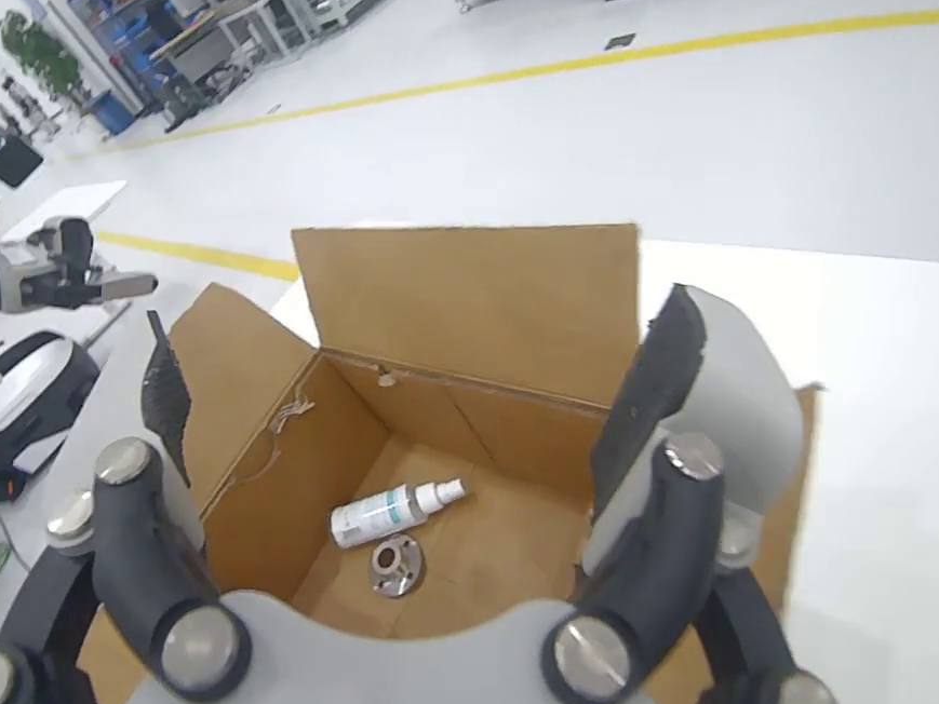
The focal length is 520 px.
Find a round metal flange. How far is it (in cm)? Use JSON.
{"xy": [397, 562], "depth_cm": 47.1}
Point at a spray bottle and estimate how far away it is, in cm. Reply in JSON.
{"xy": [381, 514], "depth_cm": 49.4}
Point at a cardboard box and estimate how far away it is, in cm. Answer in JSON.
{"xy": [478, 355], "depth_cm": 36.7}
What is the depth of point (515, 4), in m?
3.32
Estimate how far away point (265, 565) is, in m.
0.48
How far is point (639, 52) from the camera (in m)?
2.21
